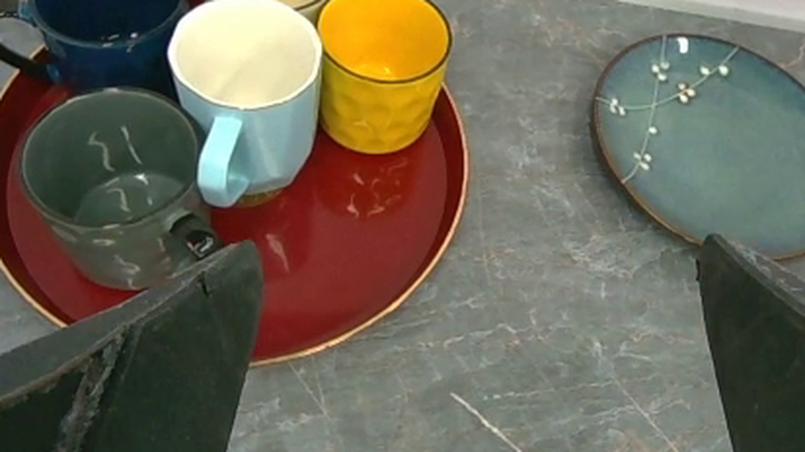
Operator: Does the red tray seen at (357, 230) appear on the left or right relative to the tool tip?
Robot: left
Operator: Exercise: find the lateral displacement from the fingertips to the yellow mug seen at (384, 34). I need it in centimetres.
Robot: left 7.0
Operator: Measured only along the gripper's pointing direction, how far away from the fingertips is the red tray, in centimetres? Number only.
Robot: 20.6
